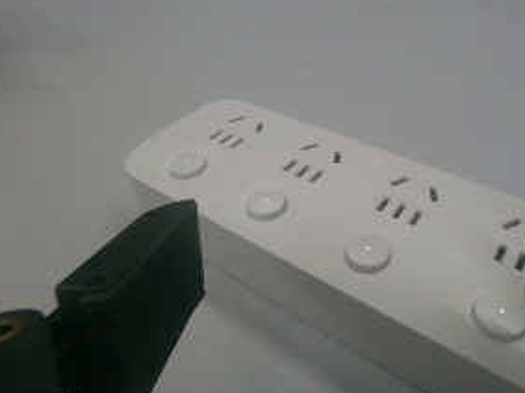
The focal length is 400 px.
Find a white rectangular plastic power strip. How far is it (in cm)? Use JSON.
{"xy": [373, 241], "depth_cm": 13.4}
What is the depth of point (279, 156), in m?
0.169
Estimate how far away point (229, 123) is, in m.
0.189
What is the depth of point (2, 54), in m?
0.326
